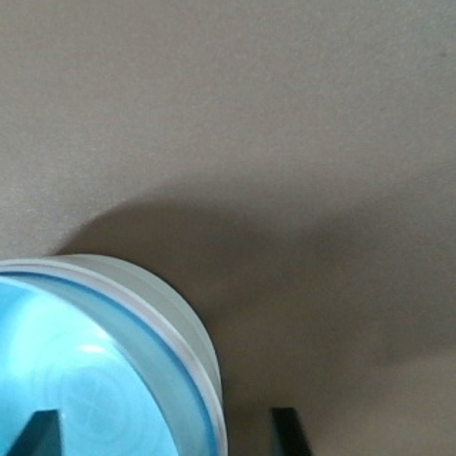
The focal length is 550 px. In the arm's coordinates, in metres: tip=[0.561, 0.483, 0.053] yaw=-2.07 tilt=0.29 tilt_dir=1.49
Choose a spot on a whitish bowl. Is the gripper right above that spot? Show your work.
Whitish bowl: at (181, 318)
Going straight down, the gripper lands at: (204, 363)
Gap right in the image ~ -0.003 m
Gap up in the image ~ 0.025 m
Image right, in the arm's axes = (cos(yaw), sin(yaw)) = (cos(-2.07), sin(-2.07)) = (-0.479, -0.878)
Image up, in the arm's axes = (-sin(yaw), cos(yaw)) = (0.878, -0.479)
Move = gap right * image right + gap up * image up = -0.003 * (-0.479, -0.878) + 0.025 * (0.878, -0.479) = (0.023, -0.009) m
New position = tip + move = (0.561, 0.483) + (0.023, -0.009) = (0.584, 0.474) m
Distance to move = sqrt(0.023**2 + (-0.009)**2) = 0.025 m
Lined up (within 0.02 m)? 0.025 >= 0.02, so no
